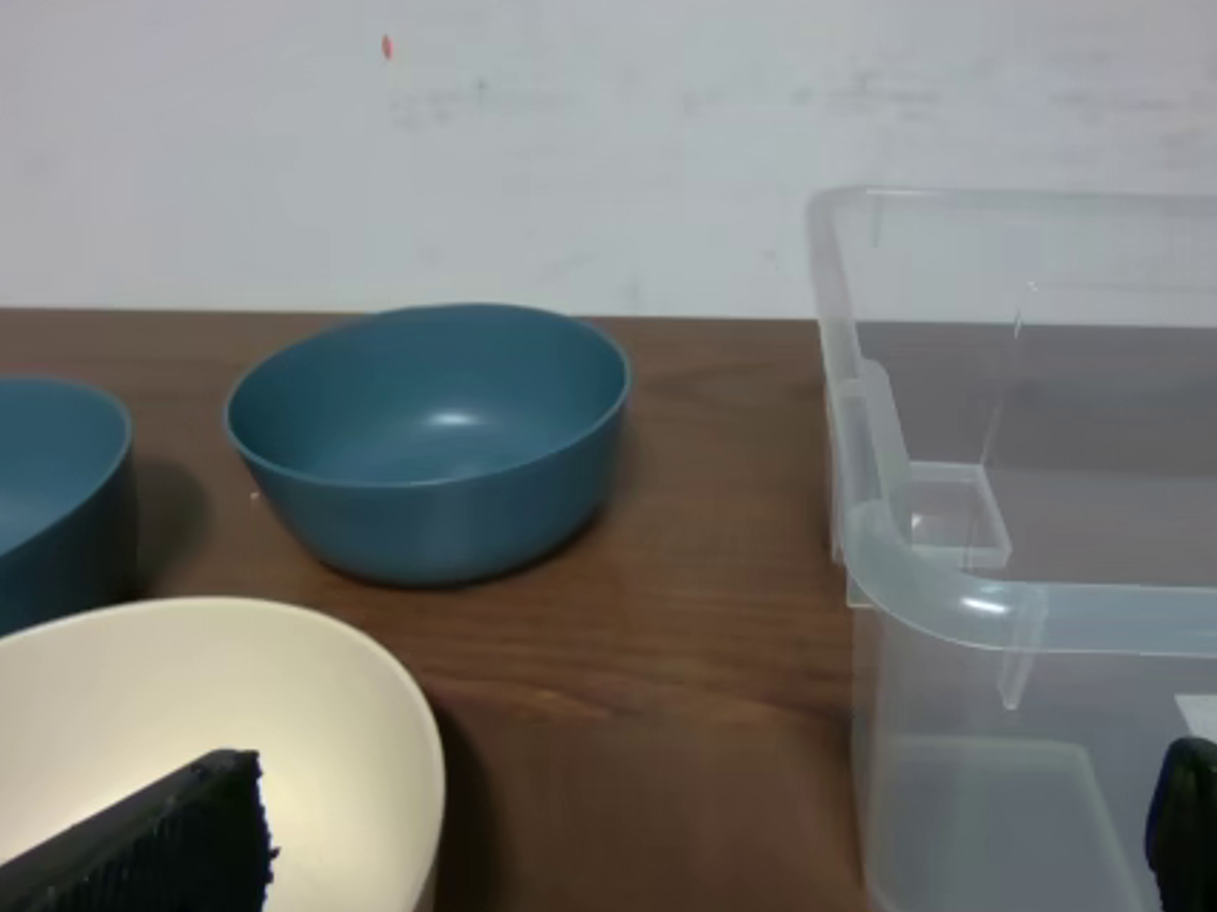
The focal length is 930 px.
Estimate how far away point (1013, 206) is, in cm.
37.9
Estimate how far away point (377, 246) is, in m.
0.60
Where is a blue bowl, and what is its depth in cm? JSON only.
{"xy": [428, 423], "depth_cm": 46.9}
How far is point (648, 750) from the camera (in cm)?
30.6
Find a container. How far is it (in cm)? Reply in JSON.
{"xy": [1212, 420], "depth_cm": 42.1}
